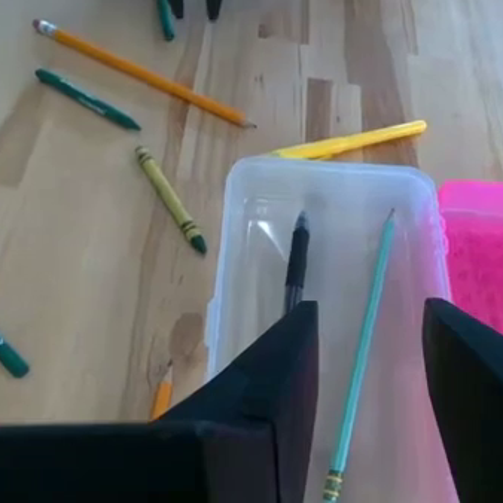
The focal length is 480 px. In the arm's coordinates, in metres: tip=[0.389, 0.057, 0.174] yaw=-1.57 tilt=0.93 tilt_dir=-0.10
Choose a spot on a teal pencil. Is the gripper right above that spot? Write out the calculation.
Teal pencil: pixel (338, 465)
Where the gripper would land: (301, 444)
Gap right in the picture ≈ 0.020 m
Gap up in the picture ≈ -0.009 m
Picture right, in the arm's axes = (cos(yaw), sin(yaw)) = (cos(-1.57), sin(-1.57)) = (0.001, -1.000)
Picture up, in the arm's axes = (-sin(yaw), cos(yaw)) = (1.000, 0.001)
Move = gap right × picture right + gap up × picture up = 0.020 × (0.001, -1.000) + (-0.009) × (1.000, 0.001) = (-0.009, -0.020) m
New position = tip + move = (0.389, 0.057) + (-0.009, -0.020) = (0.380, 0.037) m
Distance to move = √((-0.009)² + (-0.020)²) = 0.022 m
Lined up (within 0.02 m)? 0.022 ≥ 0.02, so no
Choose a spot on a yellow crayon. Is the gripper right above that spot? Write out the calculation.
Yellow crayon: pixel (162, 189)
Where the gripper would land: (301, 444)
Gap right in the picture ≈ -0.094 m
Gap up in the picture ≈ 0.147 m
Picture right, in the arm's axes = (cos(yaw), sin(yaw)) = (cos(-1.57), sin(-1.57)) = (0.001, -1.000)
Picture up, in the arm's axes = (-sin(yaw), cos(yaw)) = (1.000, 0.001)
Move = gap right × picture right + gap up × picture up = -0.094 × (0.001, -1.000) + 0.147 × (1.000, 0.001) = (0.147, 0.094) m
New position = tip + move = (0.389, 0.057) + (0.147, 0.094) = (0.536, 0.151) m
Distance to move = √(0.147² + 0.094²) = 0.174 m
Lined up (within 0.02 m)? 0.174 ≥ 0.02, so no
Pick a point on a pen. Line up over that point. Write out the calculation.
Pen: pixel (51, 79)
Where the gripper would land: (301, 444)
Gap right in the picture ≈ -0.184 m
Gap up in the picture ≈ 0.228 m
Picture right, in the arm's axes = (cos(yaw), sin(yaw)) = (cos(-1.57), sin(-1.57)) = (0.001, -1.000)
Picture up, in the arm's axes = (-sin(yaw), cos(yaw)) = (1.000, 0.001)
Move = gap right × picture right + gap up × picture up = -0.184 × (0.001, -1.000) + 0.228 × (1.000, 0.001) = (0.228, 0.184) m
New position = tip + move = (0.389, 0.057) + (0.228, 0.184) = (0.617, 0.241) m
Distance to move = √(0.228² + 0.184²) = 0.293 m
Lined up already (within 0.02 m)? 0.293 ≥ 0.02, so no
